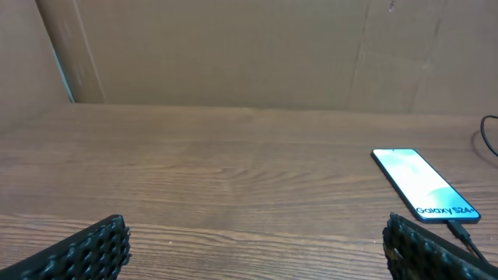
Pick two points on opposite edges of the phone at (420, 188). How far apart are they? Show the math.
Physical size ~ 15.0 cm
Edge pixels: (381, 149), (452, 220)
Size in pixels = sqrt((452 - 381)**2 + (220 - 149)**2) = 100 px
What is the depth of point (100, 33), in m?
0.594
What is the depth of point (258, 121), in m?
0.554
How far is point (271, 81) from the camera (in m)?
0.597
